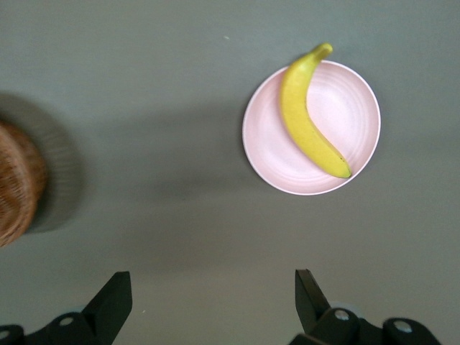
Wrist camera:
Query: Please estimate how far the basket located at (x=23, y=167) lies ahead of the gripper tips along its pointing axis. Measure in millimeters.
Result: 242 millimeters
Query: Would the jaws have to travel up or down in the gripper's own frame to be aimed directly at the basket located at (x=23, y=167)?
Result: up
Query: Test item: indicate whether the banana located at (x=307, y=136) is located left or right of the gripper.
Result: right
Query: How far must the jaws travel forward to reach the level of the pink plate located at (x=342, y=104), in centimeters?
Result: 25.6 centimeters
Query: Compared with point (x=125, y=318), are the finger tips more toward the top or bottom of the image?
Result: top
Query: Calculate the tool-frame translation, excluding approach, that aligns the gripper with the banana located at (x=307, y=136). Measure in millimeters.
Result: 124 millimeters right, 85 millimeters up
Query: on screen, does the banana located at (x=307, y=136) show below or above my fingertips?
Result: above
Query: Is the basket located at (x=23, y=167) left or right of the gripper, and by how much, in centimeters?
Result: 28.7 centimeters left
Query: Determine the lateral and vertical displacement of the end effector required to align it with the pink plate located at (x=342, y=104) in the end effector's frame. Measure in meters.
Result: 0.175 meters right, 0.132 meters up
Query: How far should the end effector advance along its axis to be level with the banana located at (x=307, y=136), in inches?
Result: 10.0 inches
